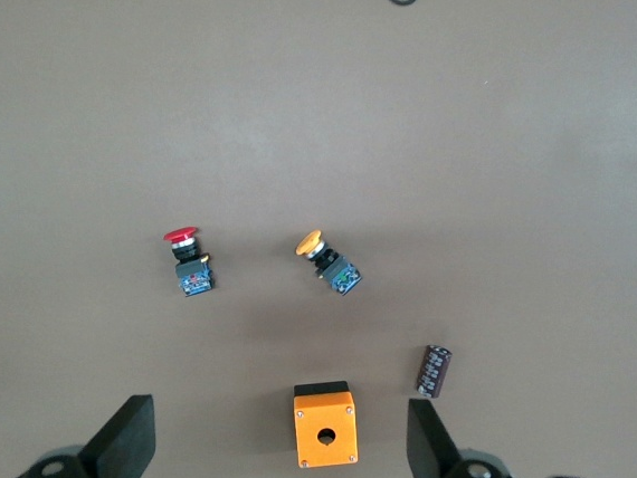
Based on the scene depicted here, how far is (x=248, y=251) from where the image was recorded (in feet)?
1.756

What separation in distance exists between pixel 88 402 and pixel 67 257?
19.1 cm

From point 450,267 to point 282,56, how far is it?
0.331 m

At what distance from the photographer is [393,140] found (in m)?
0.529

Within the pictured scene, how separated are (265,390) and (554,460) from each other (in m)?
0.421

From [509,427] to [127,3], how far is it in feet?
2.357

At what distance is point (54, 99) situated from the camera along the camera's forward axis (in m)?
0.498

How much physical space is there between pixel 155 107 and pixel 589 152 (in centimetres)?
53.5

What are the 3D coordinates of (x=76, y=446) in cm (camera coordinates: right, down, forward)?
(-31.8, 27.2, 55.1)

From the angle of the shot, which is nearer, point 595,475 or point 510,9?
point 510,9

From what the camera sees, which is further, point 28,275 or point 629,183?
point 629,183

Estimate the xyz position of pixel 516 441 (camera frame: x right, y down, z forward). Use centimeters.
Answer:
(27.6, 28.2, 59.2)

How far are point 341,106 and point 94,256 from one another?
351 millimetres

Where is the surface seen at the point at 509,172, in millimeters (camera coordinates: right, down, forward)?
(238, -83, 543)

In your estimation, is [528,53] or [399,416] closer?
[528,53]

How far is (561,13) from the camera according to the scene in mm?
524

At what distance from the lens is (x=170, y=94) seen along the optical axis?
0.506m

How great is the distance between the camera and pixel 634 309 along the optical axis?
1.894ft

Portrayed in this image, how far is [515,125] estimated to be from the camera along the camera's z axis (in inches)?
21.12

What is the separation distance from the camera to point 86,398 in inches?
21.43

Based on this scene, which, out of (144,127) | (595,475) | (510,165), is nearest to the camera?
(144,127)

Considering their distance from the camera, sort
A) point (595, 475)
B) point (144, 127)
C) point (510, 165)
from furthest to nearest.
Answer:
point (595, 475) > point (510, 165) > point (144, 127)

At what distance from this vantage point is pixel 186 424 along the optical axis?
558 millimetres
